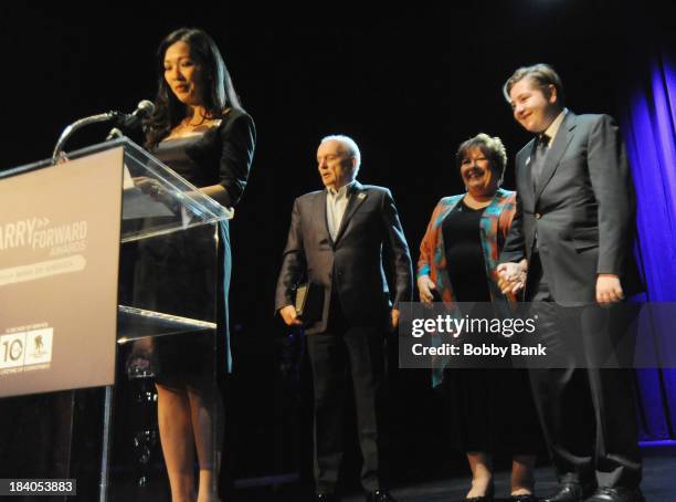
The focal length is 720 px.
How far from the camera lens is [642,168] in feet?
16.7

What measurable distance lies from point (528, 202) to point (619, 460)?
0.84 m

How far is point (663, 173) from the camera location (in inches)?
198

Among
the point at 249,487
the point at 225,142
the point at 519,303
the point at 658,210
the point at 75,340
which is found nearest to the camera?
the point at 75,340

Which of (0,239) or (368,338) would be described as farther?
(368,338)

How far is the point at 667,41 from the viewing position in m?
4.94

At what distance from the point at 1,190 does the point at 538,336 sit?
1.56 meters

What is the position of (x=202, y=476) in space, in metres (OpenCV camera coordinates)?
(-0.31, 0.51, 1.63)

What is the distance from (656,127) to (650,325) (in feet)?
4.67

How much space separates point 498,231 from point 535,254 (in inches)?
19.2

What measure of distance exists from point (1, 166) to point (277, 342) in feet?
6.69

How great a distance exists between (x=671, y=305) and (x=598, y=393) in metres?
3.21

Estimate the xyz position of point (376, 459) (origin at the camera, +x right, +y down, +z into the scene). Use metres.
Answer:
(0.13, 0.72, 2.50)

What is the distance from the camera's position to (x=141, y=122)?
1788mm

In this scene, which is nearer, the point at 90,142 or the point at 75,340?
the point at 75,340

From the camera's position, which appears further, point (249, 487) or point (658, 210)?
point (658, 210)

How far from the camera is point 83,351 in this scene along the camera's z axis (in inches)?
46.9

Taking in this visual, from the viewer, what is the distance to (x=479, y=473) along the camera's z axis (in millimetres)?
2486

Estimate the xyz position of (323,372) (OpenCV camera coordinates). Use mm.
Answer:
(-55, 449, 2678)

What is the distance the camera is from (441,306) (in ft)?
9.28

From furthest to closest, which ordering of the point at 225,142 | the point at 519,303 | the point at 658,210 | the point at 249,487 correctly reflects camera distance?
the point at 658,210 > the point at 249,487 > the point at 519,303 > the point at 225,142

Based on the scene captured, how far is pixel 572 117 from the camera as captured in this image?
231cm

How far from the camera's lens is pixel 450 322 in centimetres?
278
